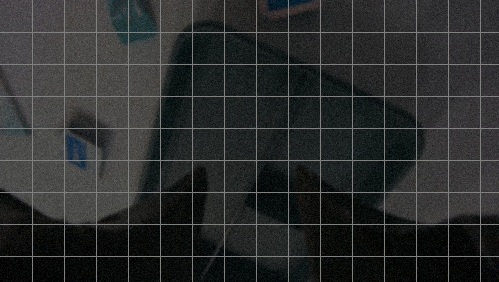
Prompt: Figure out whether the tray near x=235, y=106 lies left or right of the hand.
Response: left

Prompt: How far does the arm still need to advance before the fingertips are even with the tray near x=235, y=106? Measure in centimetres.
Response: 5.4 cm

